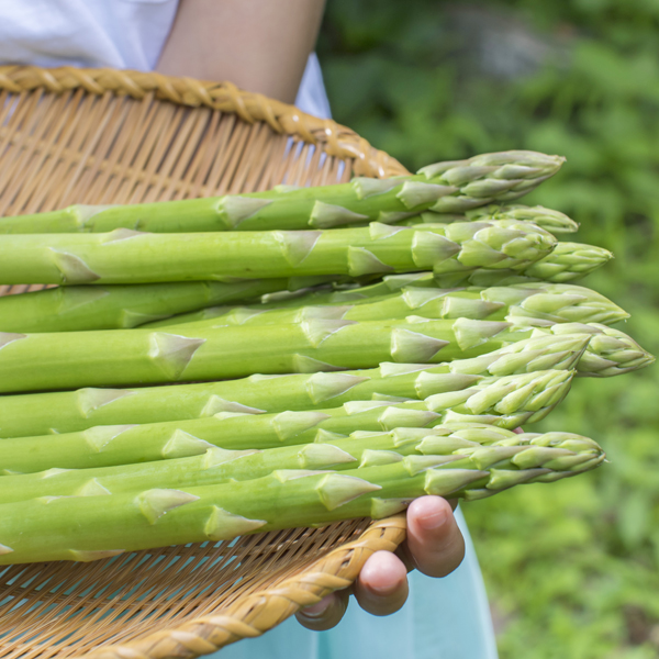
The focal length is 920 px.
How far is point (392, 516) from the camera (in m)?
0.227
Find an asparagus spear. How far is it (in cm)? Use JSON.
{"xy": [442, 305], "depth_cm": 25.2}
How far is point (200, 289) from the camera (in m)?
0.259
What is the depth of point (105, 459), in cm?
23.2
